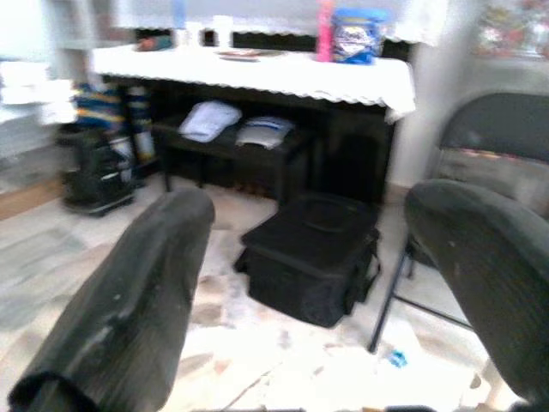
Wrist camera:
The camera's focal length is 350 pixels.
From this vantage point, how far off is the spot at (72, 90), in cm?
about 154.3 cm
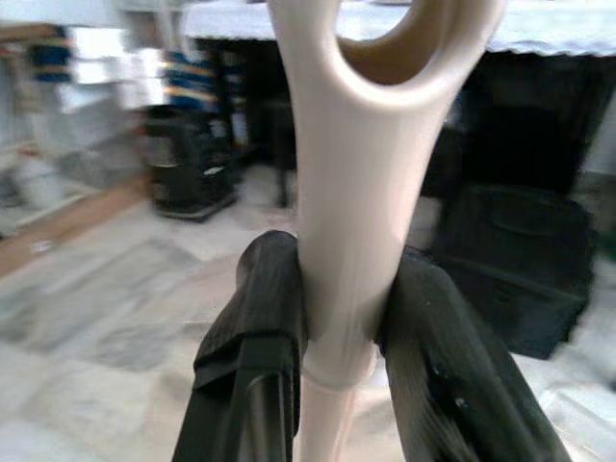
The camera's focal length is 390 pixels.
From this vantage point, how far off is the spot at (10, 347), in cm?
about 101.5 cm
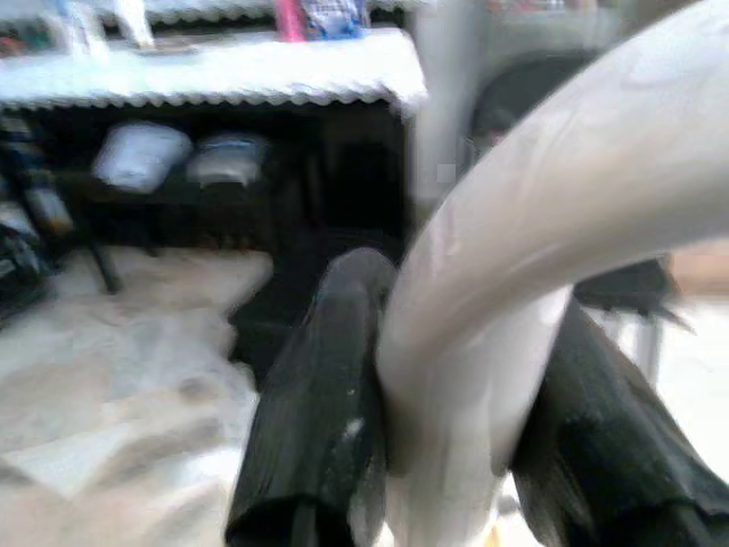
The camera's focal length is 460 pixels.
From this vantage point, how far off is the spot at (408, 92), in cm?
about 104.8 cm
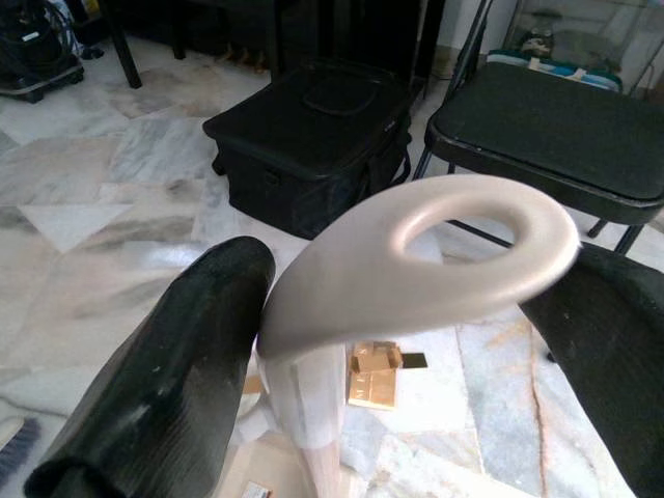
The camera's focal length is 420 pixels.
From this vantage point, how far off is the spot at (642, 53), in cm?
about 123.9 cm
